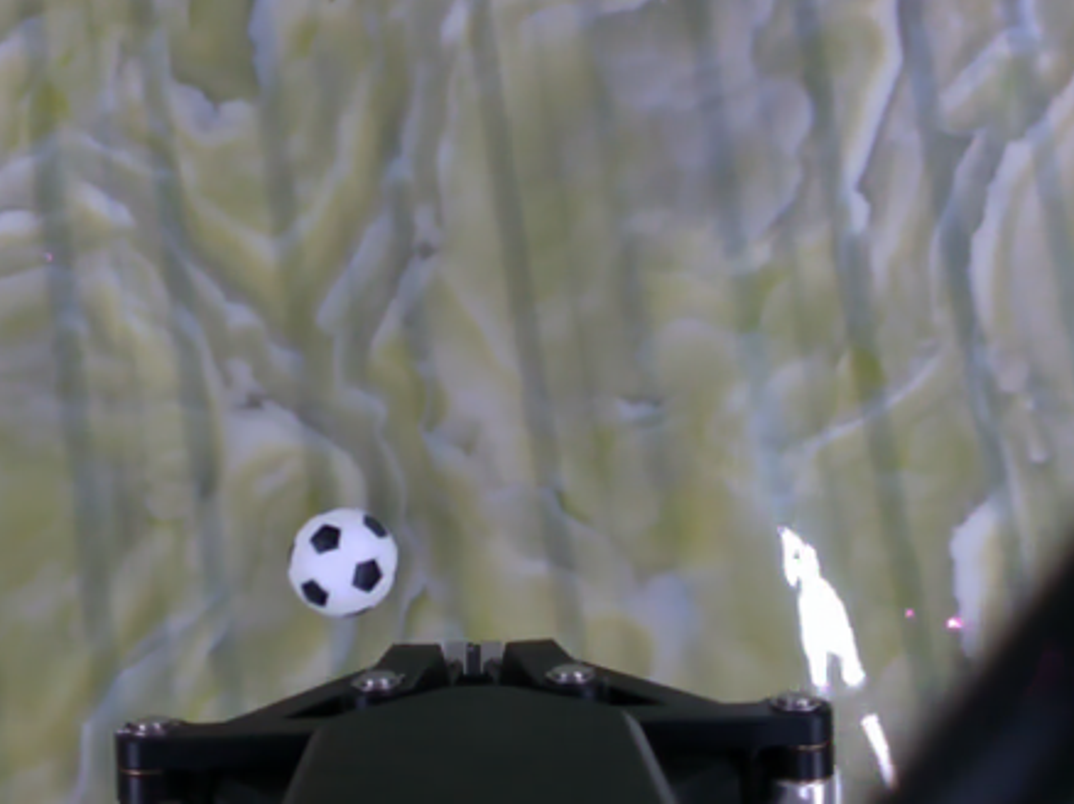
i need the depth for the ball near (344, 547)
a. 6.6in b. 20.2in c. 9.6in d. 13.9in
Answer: d. 13.9in
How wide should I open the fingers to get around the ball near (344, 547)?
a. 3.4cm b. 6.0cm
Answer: a. 3.4cm
